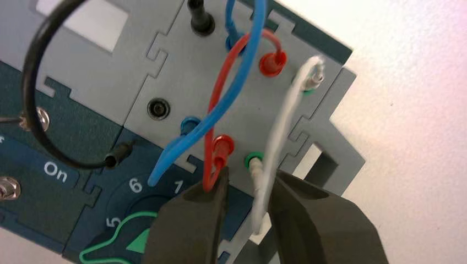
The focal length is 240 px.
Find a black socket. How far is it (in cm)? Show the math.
Location: (158, 105)
Opposite edges: (147, 109), (169, 109)
Size in pixels = 169 - 147 = 22 px
Physical size: about 1.4 cm
Distance from the camera = focal length * physical size / size in pixels = 240 * 1.4 / 22 = 15.3 cm
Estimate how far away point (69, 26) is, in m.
0.136
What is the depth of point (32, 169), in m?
0.153
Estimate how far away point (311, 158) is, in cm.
23.3
